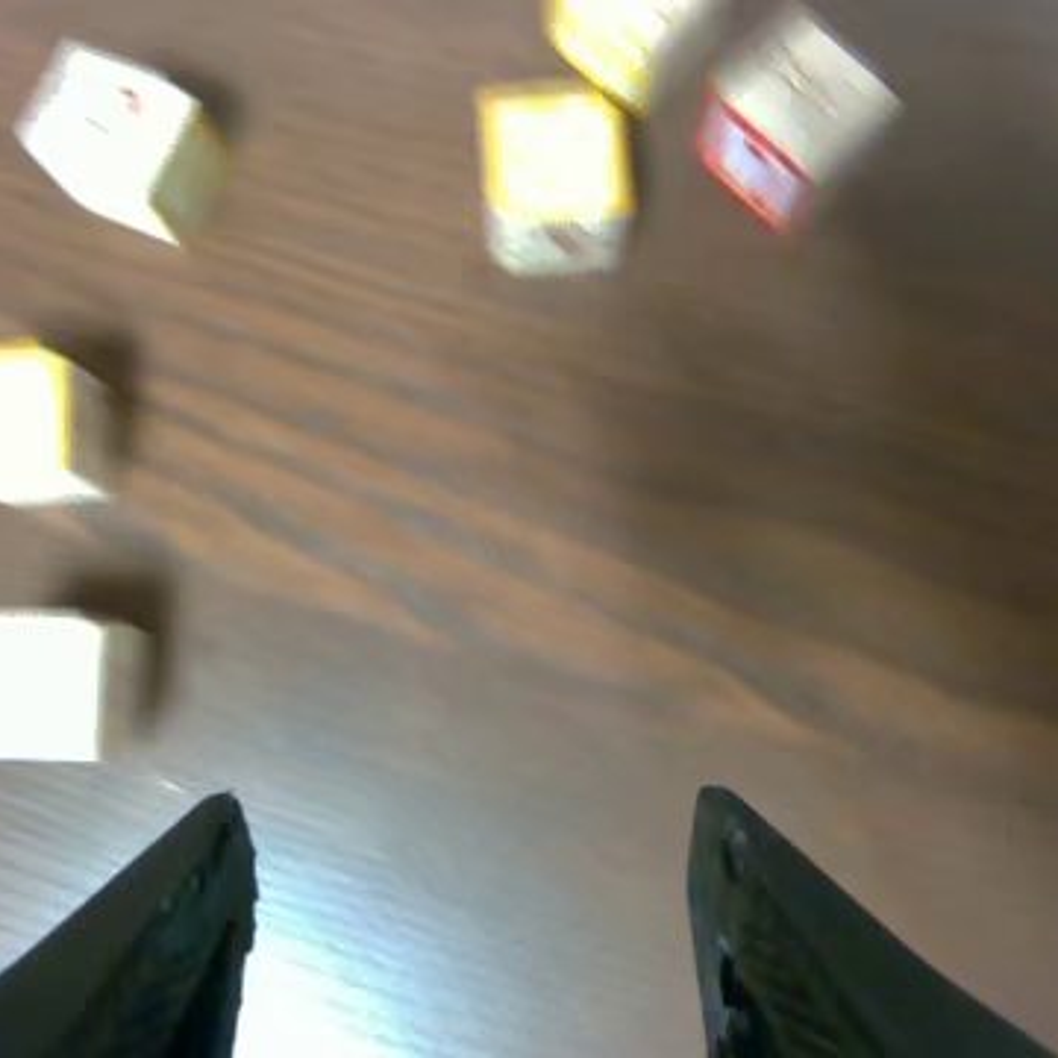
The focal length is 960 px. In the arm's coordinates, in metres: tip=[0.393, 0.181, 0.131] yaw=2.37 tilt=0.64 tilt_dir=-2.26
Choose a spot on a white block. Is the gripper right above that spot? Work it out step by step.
White block: pixel (45, 686)
Spot straight below the gripper: (492, 789)
Offset right in the image: about -0.098 m
Offset up in the image: about 0.023 m
Image right, in the arm's axes = (cos(yaw), sin(yaw)) = (cos(2.37), sin(2.37)) = (-0.717, 0.697)
Image up, in the arm's axes = (-sin(yaw), cos(yaw)) = (-0.697, -0.717)
Move = offset right * image right + offset up * image up = -0.098 * (-0.717, 0.697) + 0.023 * (-0.697, -0.717) = (0.054, -0.085) m
Goal = tip + move = (0.393, 0.181) + (0.054, -0.085) = (0.447, 0.096) m
Distance to move = sqrt(0.054^2 + (-0.085)^2) = 0.101 m
Lined up (within 0.02 m)? 0.101 >= 0.02, so no
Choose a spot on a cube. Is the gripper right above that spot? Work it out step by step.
Cube: pixel (556, 157)
Spot straight below the gripper: (492, 789)
Offset right in the image: about 0.017 m
Offset up in the image: about 0.146 m
Image right, in the arm's axes = (cos(yaw), sin(yaw)) = (cos(2.37), sin(2.37)) = (-0.717, 0.697)
Image up, in the arm's axes = (-sin(yaw), cos(yaw)) = (-0.697, -0.717)
Move = offset right * image right + offset up * image up = 0.017 * (-0.717, 0.697) + 0.146 * (-0.697, -0.717) = (-0.114, -0.093) m
Goal = tip + move = (0.393, 0.181) + (-0.114, -0.093) = (0.279, 0.088) m
Distance to move = sqrt((-0.114)^2 + (-0.093)^2) = 0.147 m
Lined up (within 0.02 m)? 0.147 >= 0.02, so no
